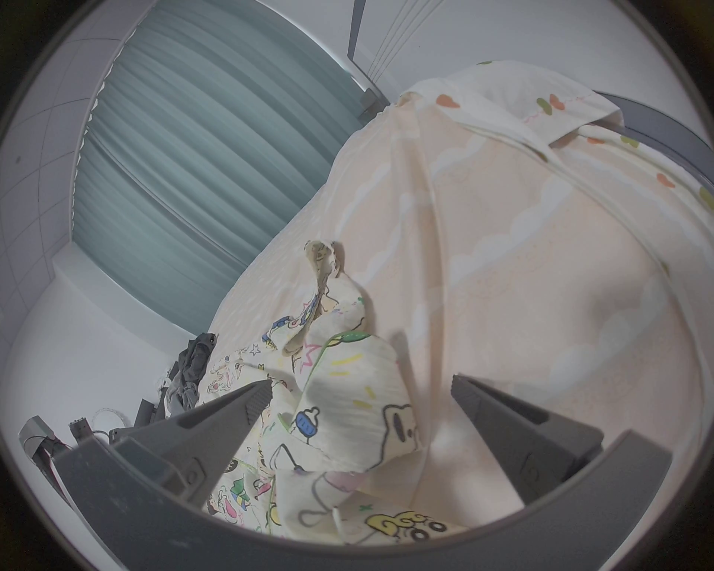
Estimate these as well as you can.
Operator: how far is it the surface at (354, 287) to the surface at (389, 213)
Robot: about 7 cm
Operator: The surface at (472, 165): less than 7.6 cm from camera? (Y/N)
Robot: N
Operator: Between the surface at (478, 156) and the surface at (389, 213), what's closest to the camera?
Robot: the surface at (478, 156)
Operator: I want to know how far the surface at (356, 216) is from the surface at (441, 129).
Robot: about 12 cm
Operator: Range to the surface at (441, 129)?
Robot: about 13 cm
